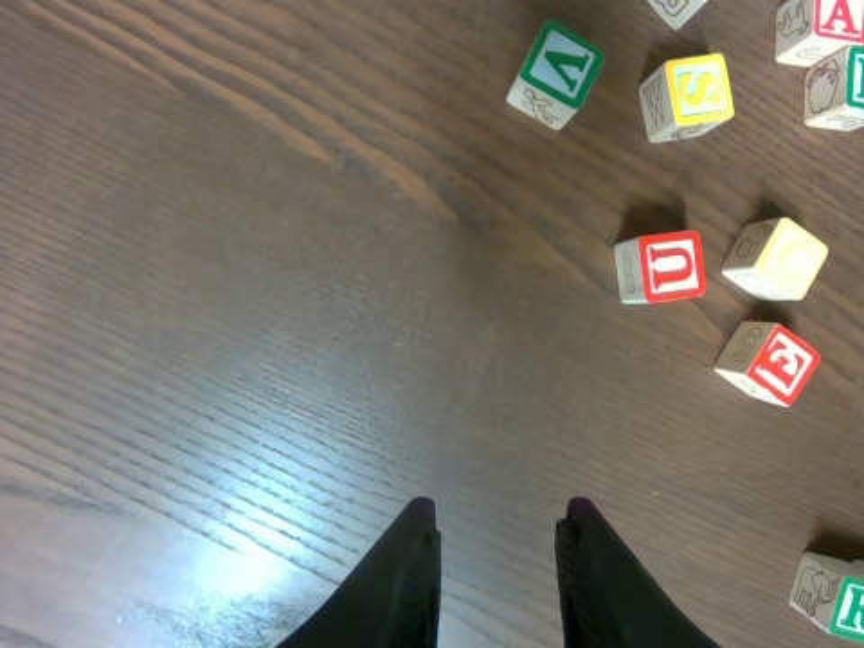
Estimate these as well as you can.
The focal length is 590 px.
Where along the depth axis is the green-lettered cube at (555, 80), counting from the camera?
25.3 cm.
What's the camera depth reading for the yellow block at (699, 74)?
26.4 cm.
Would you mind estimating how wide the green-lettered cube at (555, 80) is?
3.0 cm.
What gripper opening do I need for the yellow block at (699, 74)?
2.9 cm.
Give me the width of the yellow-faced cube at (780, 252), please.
3.9 cm.
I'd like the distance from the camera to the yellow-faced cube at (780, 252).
27.2 cm.
